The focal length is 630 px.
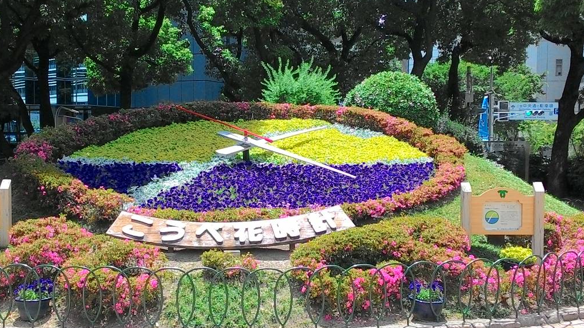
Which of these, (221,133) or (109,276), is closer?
(109,276)

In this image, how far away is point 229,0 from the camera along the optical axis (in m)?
19.3

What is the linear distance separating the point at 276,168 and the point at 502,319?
483 cm

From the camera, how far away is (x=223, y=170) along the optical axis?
10316 mm

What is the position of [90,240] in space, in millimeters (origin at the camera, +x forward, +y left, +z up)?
(7446, 2406, -914)

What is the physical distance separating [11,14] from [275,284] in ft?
48.8

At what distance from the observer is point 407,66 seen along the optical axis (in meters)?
46.2

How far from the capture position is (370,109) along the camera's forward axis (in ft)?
43.7

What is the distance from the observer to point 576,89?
19070 mm

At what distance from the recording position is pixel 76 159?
34.9 feet

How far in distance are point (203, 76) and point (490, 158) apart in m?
20.8

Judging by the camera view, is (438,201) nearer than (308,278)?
No

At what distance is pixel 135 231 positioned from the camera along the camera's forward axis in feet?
26.6

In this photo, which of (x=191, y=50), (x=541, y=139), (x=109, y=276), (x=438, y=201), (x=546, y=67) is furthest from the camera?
(x=546, y=67)

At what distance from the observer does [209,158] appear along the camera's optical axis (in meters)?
10.9

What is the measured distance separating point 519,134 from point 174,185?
3258 centimetres

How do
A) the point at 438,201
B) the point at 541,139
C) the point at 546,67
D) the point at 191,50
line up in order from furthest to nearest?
the point at 546,67
the point at 541,139
the point at 191,50
the point at 438,201

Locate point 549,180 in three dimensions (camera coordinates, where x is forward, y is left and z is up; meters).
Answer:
(18.72, -7.44, -0.49)

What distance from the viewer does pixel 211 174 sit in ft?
33.2

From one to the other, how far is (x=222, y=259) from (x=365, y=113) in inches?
263

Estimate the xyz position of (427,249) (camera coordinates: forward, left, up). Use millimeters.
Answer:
(7018, -1478, -941)

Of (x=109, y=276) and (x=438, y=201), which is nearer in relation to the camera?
(x=109, y=276)

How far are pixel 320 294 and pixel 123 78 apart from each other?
17.1 meters
